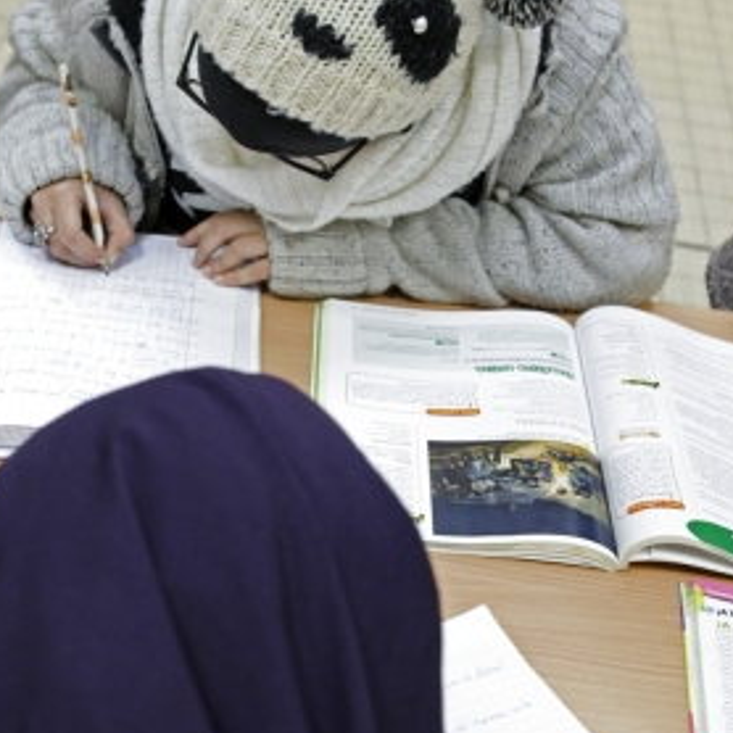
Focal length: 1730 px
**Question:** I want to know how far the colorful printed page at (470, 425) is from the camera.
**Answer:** 1122mm.

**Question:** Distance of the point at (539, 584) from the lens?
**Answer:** 1048mm.

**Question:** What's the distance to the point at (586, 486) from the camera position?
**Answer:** 1089mm.

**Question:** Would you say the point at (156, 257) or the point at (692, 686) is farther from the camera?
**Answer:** The point at (156, 257).

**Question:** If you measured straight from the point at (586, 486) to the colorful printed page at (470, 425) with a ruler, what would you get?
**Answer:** 86mm.

